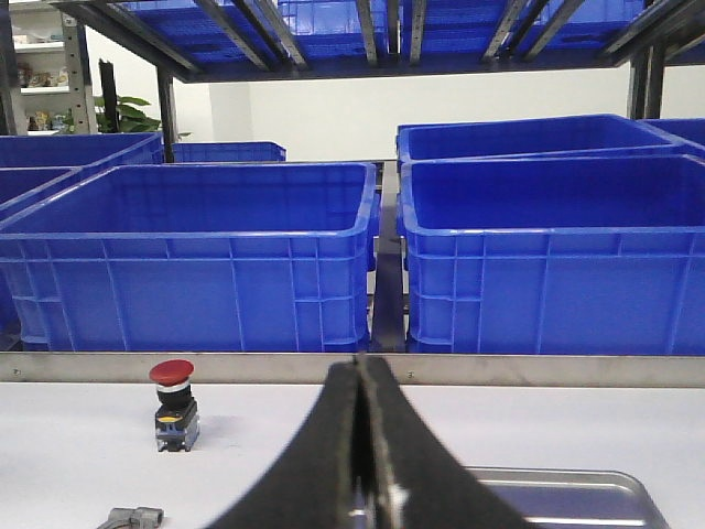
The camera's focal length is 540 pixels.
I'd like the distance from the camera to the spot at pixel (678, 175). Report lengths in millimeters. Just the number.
780
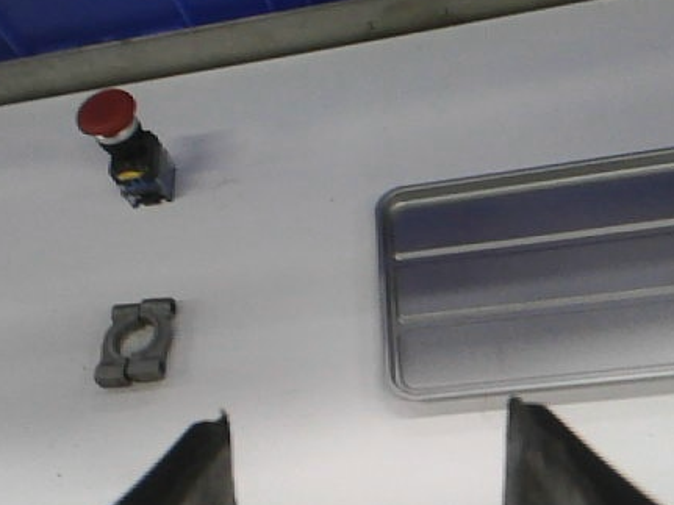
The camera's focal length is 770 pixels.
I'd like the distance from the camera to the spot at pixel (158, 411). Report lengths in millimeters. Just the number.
438
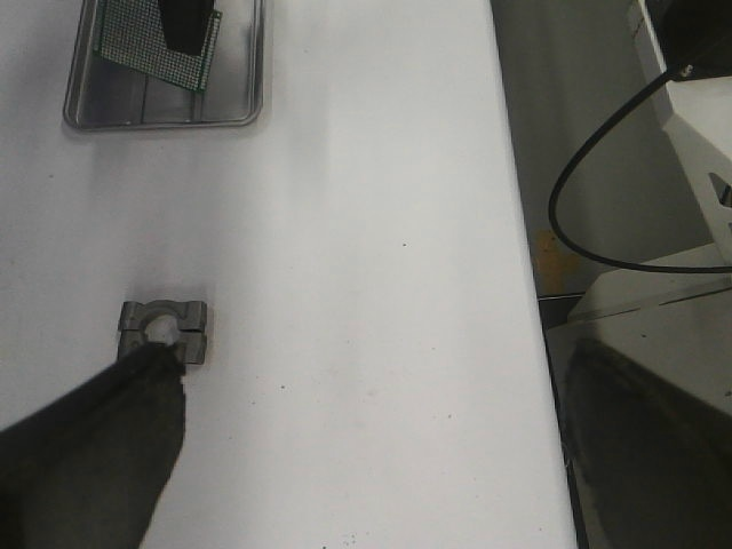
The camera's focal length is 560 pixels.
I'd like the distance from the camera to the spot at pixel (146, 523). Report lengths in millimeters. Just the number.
93
